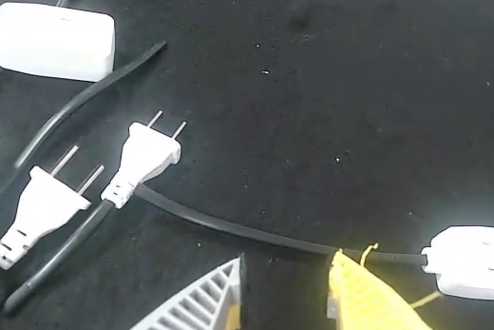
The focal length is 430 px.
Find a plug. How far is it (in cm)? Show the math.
Position in the image: (47, 203)
Edges: (26, 185), (58, 227)
Size in the image = sqrt((58 - 26)^2 + (227 - 185)^2) = 53 px
Physical size: about 2.1 cm
Distance = focal length * physical size / size in the image = 430 * 2.1 / 53 = 17.0 cm
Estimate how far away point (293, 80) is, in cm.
24.9
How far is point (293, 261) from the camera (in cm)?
19.7
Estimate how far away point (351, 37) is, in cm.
27.6
